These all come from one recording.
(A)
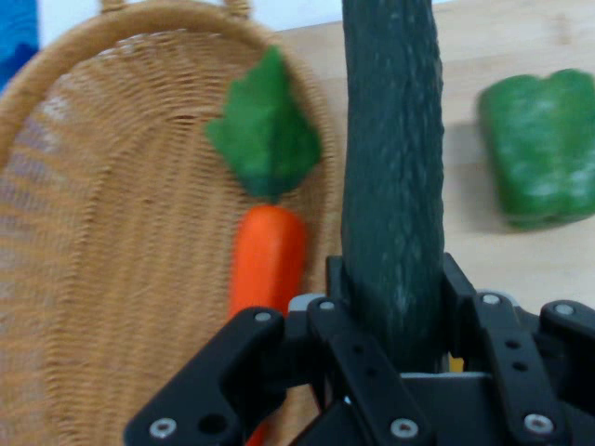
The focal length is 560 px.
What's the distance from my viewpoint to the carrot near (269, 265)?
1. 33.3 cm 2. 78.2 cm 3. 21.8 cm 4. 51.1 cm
1.
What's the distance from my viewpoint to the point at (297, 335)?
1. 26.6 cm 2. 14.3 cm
2.
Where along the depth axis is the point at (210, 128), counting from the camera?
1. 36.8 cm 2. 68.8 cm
1.
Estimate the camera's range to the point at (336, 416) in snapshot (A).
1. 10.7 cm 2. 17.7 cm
1.
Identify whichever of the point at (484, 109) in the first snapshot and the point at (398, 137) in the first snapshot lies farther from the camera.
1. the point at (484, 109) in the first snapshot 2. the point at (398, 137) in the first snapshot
1.
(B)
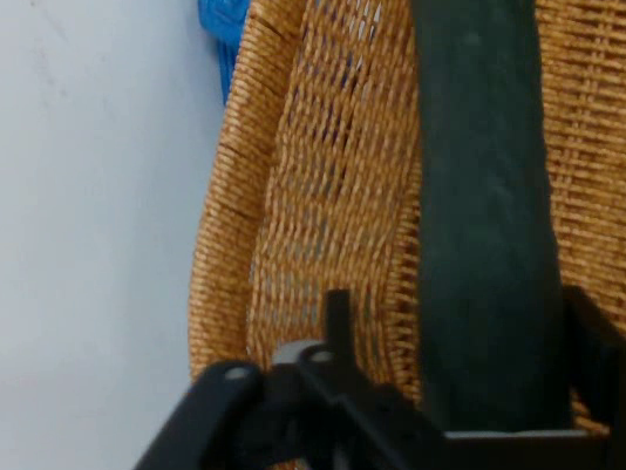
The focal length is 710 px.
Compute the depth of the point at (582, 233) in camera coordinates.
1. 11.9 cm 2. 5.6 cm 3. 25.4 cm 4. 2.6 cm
3.
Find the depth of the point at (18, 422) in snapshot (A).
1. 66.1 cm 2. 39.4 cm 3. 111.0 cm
2.
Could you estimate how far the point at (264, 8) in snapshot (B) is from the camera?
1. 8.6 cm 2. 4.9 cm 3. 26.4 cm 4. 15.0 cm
3.
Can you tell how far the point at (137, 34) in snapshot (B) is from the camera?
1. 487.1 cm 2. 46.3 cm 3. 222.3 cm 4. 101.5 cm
2.
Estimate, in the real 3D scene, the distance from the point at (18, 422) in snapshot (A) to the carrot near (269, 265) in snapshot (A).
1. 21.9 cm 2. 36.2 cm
1.
